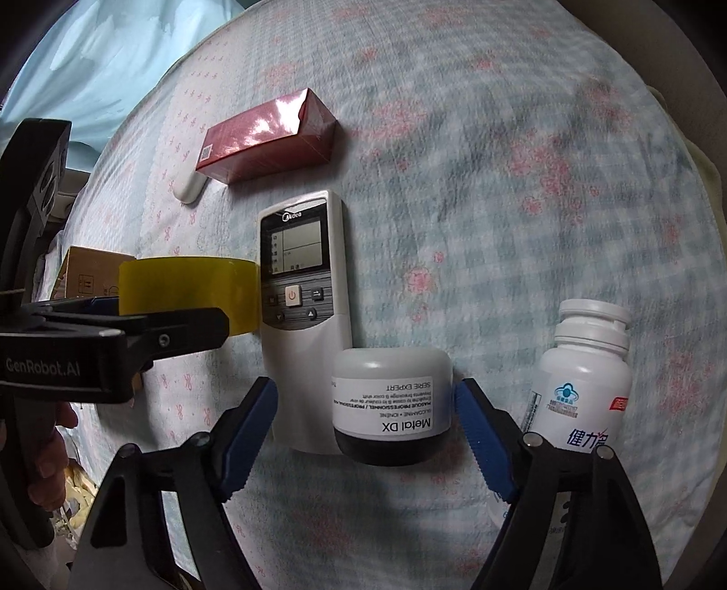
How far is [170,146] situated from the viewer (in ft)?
0.896

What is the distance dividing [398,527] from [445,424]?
0.326 ft

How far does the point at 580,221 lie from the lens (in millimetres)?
117

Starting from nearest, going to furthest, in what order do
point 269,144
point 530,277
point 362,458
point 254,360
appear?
point 362,458 < point 530,277 < point 269,144 < point 254,360

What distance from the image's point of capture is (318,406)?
0.521 ft

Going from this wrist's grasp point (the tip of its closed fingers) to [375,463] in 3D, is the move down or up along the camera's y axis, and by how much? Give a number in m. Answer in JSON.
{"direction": "down", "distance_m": 0.029}

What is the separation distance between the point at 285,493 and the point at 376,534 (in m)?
0.076

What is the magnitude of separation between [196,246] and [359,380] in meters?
0.213

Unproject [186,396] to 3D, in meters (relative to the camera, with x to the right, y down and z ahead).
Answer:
(-0.175, 0.087, 0.226)

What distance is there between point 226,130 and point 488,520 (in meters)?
0.335

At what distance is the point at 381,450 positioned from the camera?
0.341ft

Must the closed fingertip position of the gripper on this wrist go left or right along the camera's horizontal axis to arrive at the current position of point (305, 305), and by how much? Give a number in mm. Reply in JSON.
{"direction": "left", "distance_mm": 36}

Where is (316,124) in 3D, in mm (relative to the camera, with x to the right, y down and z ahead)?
(-32, -126, 158)

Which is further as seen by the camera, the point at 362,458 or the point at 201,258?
the point at 201,258

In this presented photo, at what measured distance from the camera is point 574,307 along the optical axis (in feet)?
0.322

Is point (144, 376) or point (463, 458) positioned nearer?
point (463, 458)

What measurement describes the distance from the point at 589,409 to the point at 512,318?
0.214 feet

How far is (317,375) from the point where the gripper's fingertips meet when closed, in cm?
4.1

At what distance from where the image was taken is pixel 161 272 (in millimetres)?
117

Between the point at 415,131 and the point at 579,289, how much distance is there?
13.8 cm

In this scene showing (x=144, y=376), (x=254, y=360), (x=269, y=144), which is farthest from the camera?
(x=144, y=376)

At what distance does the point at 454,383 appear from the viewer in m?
0.142

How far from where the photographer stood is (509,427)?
0.256 ft

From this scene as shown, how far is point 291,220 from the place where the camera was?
6.68 inches

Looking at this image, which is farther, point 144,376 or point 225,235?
point 144,376

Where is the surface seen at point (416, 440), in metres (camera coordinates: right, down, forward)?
(0.022, 0.053, 0.104)

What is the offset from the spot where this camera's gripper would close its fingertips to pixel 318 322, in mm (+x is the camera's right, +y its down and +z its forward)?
(-27, -29, 30)
